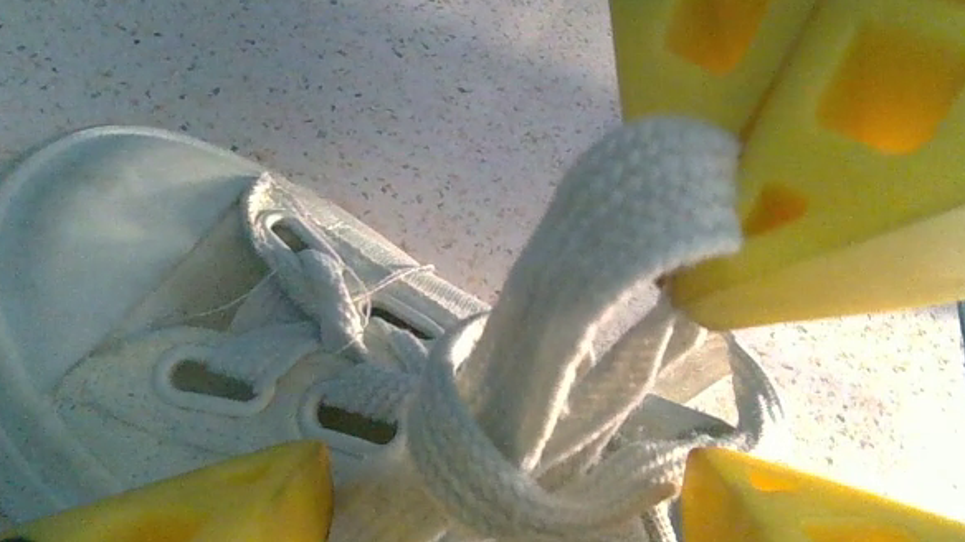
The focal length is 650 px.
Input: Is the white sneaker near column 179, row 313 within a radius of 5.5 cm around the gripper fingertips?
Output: No.
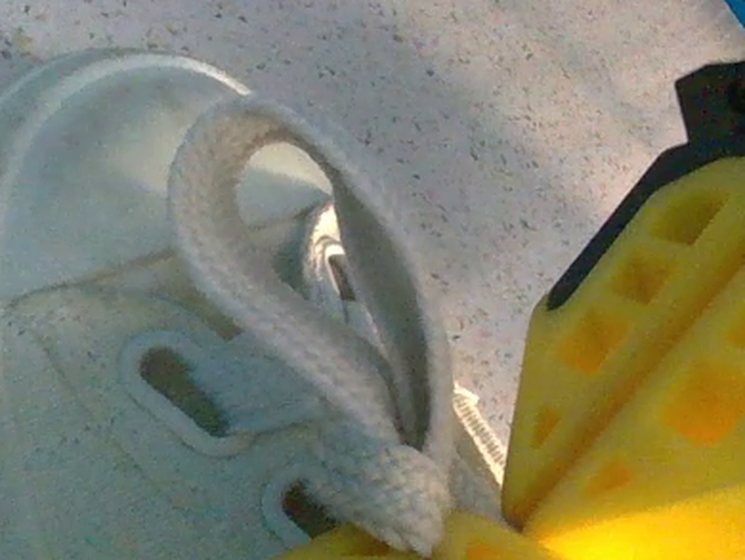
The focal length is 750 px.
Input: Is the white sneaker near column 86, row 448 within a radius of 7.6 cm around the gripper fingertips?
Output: Yes.
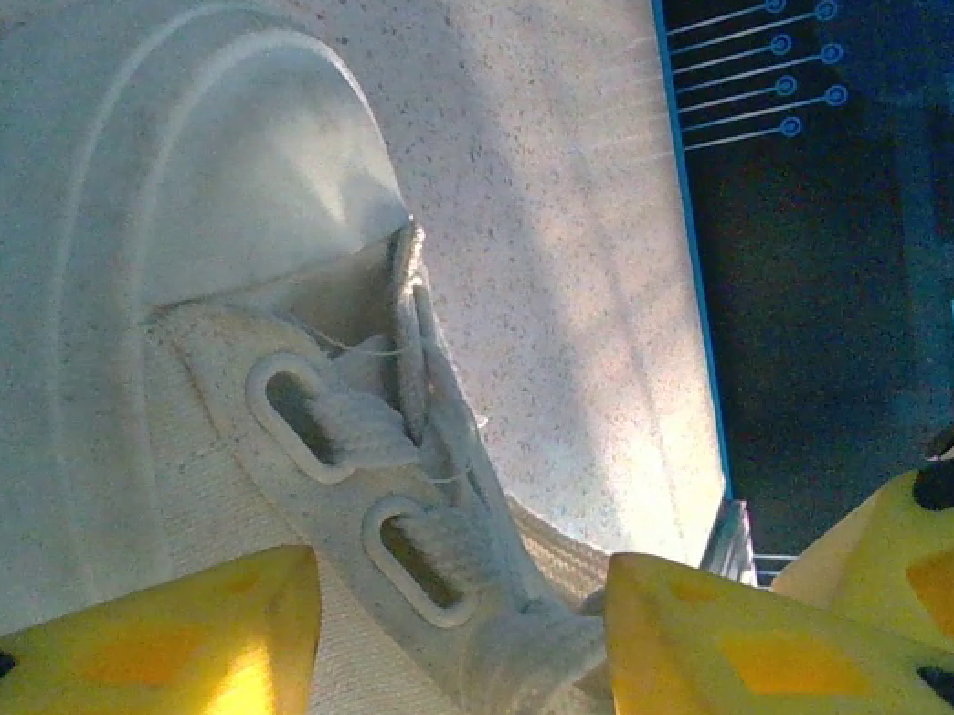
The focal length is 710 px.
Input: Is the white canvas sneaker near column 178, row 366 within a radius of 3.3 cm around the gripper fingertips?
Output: No.
